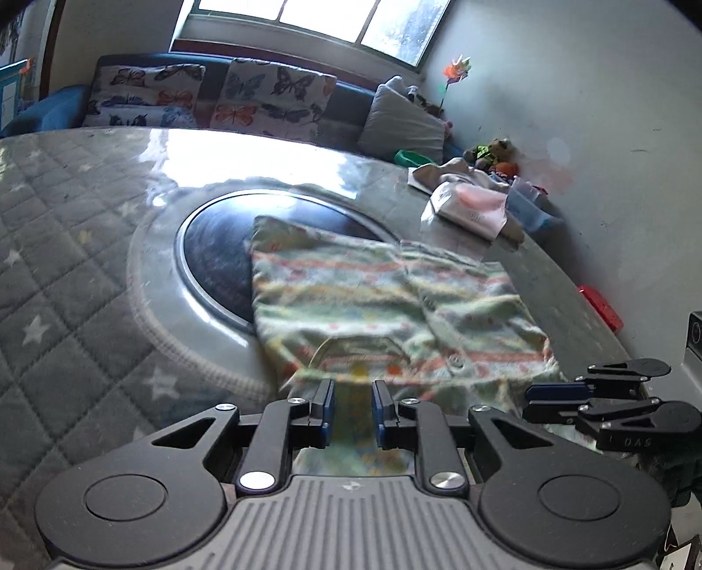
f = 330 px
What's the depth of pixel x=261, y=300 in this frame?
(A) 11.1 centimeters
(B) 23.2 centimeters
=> (B) 23.2 centimeters
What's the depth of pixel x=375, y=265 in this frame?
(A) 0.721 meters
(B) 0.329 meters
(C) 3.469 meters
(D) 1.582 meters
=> (B) 0.329 meters
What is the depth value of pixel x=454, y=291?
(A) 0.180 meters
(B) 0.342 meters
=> (B) 0.342 meters
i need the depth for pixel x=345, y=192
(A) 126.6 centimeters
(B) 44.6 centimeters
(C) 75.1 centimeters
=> (B) 44.6 centimeters
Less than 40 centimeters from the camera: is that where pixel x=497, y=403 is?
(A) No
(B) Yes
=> (B) Yes
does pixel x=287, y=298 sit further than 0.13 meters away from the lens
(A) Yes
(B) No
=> (A) Yes
